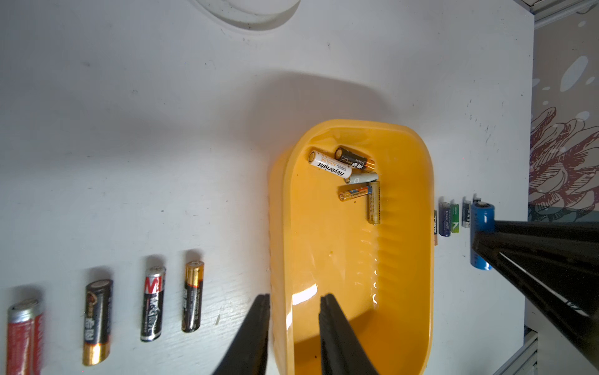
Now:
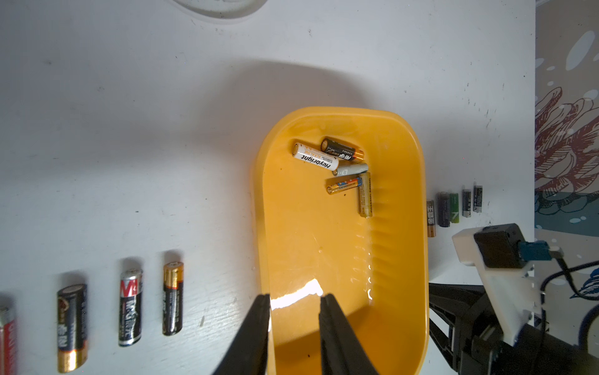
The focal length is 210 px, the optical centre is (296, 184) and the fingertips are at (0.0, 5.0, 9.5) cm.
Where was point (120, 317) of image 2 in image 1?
[144, 312]
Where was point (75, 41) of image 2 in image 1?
[112, 46]
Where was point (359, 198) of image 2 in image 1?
[368, 205]
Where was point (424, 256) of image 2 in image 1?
[430, 262]
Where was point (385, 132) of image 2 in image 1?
[397, 145]
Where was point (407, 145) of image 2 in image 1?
[417, 157]
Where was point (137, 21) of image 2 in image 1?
[171, 29]
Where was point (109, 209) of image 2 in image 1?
[136, 208]
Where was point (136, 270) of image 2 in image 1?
[160, 267]
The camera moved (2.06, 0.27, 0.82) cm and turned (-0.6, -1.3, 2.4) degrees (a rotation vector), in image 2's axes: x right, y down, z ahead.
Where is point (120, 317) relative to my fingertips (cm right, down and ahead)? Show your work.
In image 1: (144, 312)
Lens distortion: small
Without the rotation = (144, 312) rotated by (0.6, 1.3, -2.4) degrees = (157, 313)
Disparity in x = 157 - 120 = 37 px
Pixels from centre = 157 - 296 = -139 px
Depth = (focal length * move right - pixels from centre * move ahead) / disparity = (210 * 2.06 - (-139) * 0.82) / 37 = (432.6 - (-113.98)) / 37 = 546.58 / 37 = 14.8 cm
Right of the camera: about -12.4 cm
Down from the camera: about 8.8 cm
From the fingertips = (right, down, depth) - fingertips = (-12.4, 8.8, 14.8) - (0.0, 5.0, 9.5) = (-12.4, 3.8, 5.3) cm
If I closed now, would that point be between the fingertips? no
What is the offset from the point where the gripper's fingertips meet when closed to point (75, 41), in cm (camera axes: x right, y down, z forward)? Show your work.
In image 1: (112, 46)
Lens distortion: small
Without the rotation = (112, 46) rotated by (0.6, 1.3, -2.4) degrees = (114, 53)
Disparity in x = 114 - 75 = 39 px
Pixels from centre = 114 - 296 = -182 px
Depth = (focal length * move right - pixels from centre * move ahead) / disparity = (210 * 2.06 - (-182) * 0.82) / 39 = (432.6 - (-149.24)) / 39 = 581.84 / 39 = 14.9 cm
Right of the camera: about -15.8 cm
Down from the camera: about -9.5 cm
From the fingertips = (right, down, depth) - fingertips = (-15.8, -9.5, 14.9) - (0.0, 5.0, 9.5) = (-15.8, -14.5, 5.4) cm
If I closed now, would that point be between the fingertips? no
